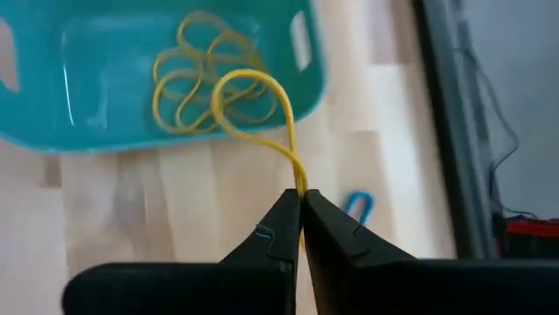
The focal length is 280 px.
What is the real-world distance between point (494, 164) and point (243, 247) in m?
1.651

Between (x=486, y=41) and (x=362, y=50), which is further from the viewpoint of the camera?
(x=486, y=41)

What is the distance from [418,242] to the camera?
0.223 meters

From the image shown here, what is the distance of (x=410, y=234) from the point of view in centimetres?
22.2

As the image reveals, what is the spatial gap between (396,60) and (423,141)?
7.1 centimetres

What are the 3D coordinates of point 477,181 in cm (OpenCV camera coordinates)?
(15.8, 2.0, 22.3)

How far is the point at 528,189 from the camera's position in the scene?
1.378m

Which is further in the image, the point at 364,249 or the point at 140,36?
the point at 140,36

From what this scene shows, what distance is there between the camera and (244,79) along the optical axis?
0.198 m

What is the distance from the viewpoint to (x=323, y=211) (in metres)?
0.085

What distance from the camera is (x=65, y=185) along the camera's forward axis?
16.7 centimetres

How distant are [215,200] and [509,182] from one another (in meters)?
1.645

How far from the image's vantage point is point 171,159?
0.184 metres

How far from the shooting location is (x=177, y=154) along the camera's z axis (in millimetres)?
185

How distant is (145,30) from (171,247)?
14.1 cm

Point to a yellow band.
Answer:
(253,105)

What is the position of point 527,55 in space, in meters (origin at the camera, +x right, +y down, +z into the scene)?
(1.324, -0.531, 1.495)
